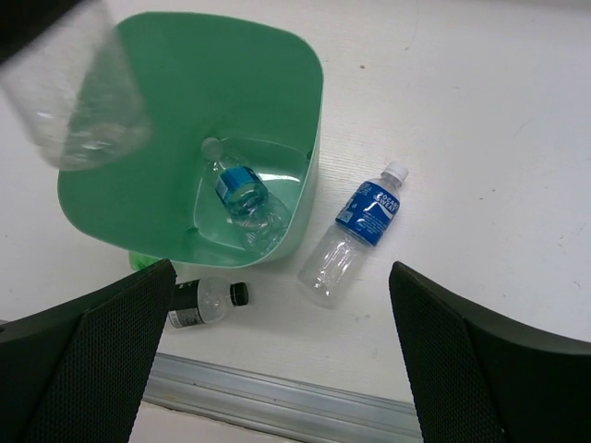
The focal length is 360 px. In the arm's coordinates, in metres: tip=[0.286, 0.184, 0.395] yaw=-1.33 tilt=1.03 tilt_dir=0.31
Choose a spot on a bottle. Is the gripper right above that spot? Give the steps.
Bottle: pixel (362, 221)
Going straight down, the gripper lands at: (319, 274)
Gap right in the picture ≈ 0.057 m
Gap up in the picture ≈ 0.066 m
Picture right, in the arm's axes = (cos(yaw), sin(yaw)) = (cos(-1.33), sin(-1.33)) = (0.238, -0.971)
Picture up, in the arm's axes = (-sin(yaw), cos(yaw)) = (0.971, 0.238)
Move = gap right × picture right + gap up × picture up = 0.057 × (0.238, -0.971) + 0.066 × (0.971, 0.238) = (0.078, -0.040) m
Goal = tip + move = (0.286, 0.184) + (0.078, -0.040) = (0.364, 0.144) m
Distance to move = √(0.078² + (-0.040)²) = 0.088 m
Lined up (within 0.02 m)? 0.088 ≥ 0.02, so no
